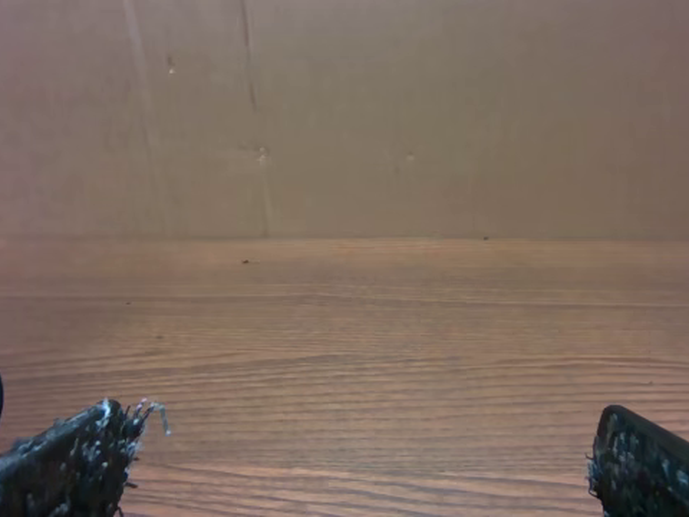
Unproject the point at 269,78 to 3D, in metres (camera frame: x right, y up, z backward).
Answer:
(-0.091, 0.219, -0.570)

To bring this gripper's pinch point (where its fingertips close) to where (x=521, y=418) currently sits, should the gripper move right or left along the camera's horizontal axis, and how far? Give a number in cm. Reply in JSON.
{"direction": "right", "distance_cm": 12.5}

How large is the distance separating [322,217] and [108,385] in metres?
0.336

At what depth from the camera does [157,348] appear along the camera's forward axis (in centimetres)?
43.6

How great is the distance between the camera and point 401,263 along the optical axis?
0.565 meters

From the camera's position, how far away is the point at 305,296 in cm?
50.5

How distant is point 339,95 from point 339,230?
177mm

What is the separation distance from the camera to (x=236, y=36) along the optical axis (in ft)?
1.817

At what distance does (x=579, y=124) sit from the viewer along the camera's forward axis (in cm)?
55.0

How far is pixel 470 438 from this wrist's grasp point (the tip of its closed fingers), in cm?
25.7

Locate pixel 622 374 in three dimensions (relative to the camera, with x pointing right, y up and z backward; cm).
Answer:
(22.7, -9.4, -36.7)

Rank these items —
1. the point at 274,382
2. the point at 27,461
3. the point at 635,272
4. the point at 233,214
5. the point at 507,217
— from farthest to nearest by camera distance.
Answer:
1. the point at 233,214
2. the point at 507,217
3. the point at 635,272
4. the point at 274,382
5. the point at 27,461

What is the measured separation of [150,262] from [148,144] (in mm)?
155

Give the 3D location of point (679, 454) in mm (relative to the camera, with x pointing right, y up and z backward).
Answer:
(53, -31, -70)

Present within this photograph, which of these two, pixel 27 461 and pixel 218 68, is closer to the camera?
pixel 27 461

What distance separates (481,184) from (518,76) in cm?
13.5

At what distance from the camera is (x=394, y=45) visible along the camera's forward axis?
538 millimetres

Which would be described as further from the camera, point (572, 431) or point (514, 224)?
point (514, 224)

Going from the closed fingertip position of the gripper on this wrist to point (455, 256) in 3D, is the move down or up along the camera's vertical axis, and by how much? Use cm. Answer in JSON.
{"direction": "up", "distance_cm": 3.7}

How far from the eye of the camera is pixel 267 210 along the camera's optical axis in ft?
2.105

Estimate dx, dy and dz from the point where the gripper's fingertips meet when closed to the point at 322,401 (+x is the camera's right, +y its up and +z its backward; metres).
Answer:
(-0.022, -0.076, -0.267)

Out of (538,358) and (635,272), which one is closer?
(538,358)

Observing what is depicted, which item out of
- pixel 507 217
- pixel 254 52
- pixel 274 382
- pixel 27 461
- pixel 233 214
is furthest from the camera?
pixel 233 214

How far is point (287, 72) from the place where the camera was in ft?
1.851

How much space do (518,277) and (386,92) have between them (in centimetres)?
27.0

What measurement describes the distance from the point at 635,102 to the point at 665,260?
193 mm

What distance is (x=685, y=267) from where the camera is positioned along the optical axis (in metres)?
0.517
